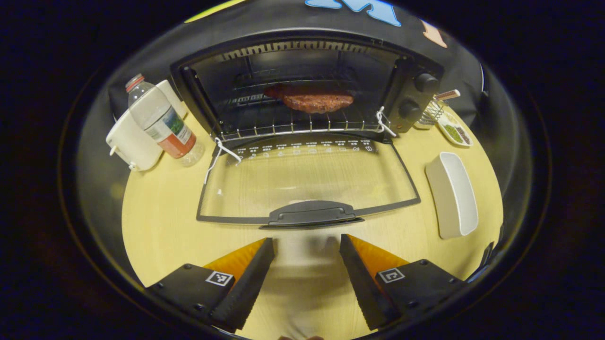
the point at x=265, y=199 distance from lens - 0.19 meters
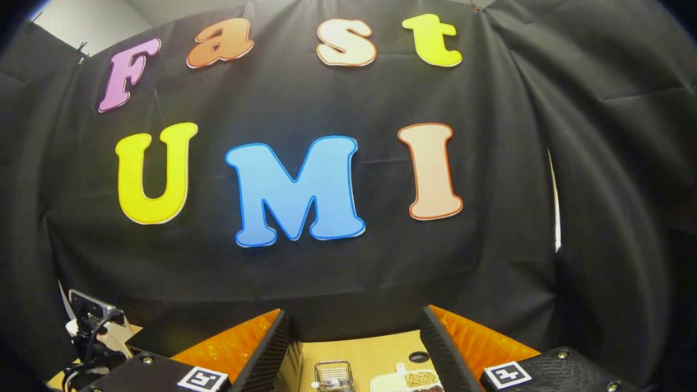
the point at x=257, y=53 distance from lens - 0.67 meters
